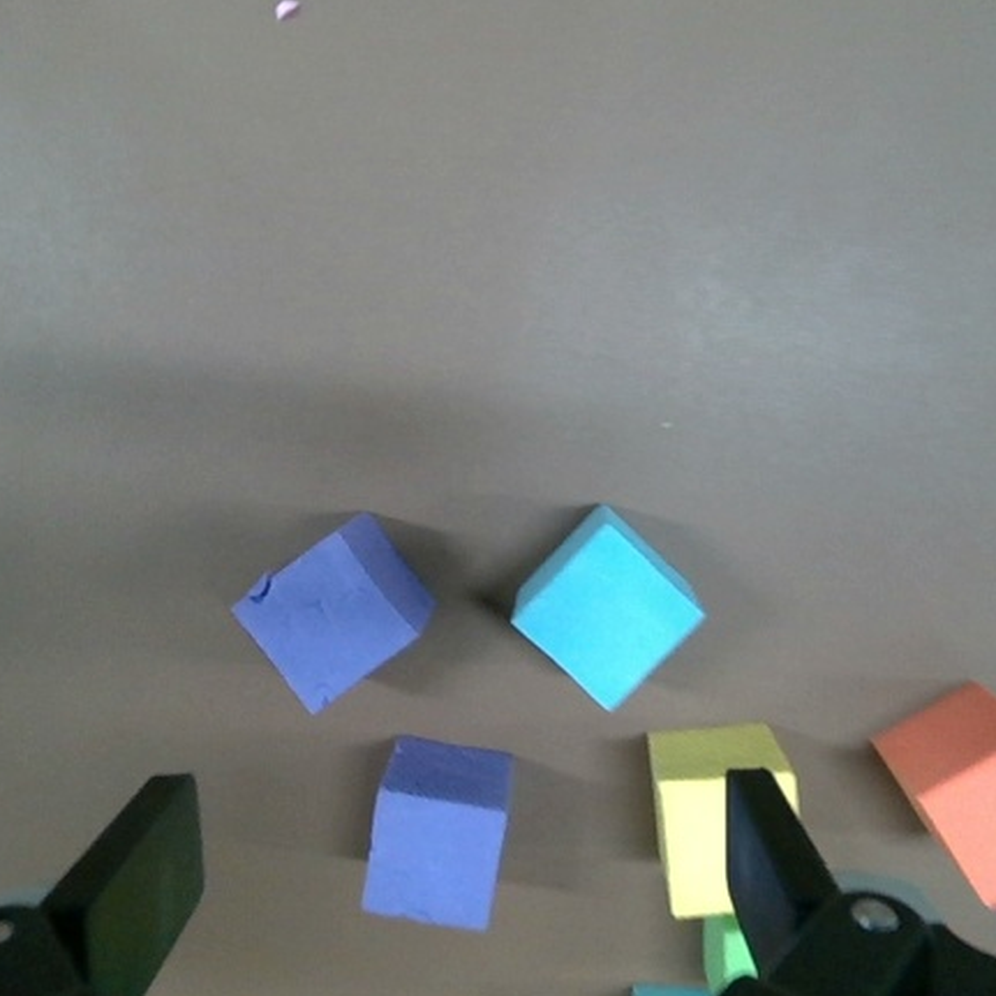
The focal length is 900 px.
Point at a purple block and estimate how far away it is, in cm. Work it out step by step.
Location: (329, 615)
Edges: (270, 659), (404, 561)
Size in pixels = √((404 - 270)² + (659 - 561)²) = 166 px
Real size ≈ 7.5 cm
Distance = focal length × real size / size in pixels = 900 × 7.5 / 166 = 40.7 cm
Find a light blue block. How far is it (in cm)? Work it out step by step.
Location: (606, 608)
Edges: (554, 659), (659, 555)
Size in pixels = √((659 - 554)² + (659 - 555)²) = 148 px
Real size ≈ 6.3 cm
Distance = focal length × real size / size in pixels = 900 × 6.3 / 148 = 38.3 cm
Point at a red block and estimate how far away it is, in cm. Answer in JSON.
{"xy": [983, 775], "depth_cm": 37.3}
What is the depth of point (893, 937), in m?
0.099
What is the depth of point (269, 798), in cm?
46.3
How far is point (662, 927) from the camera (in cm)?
46.0
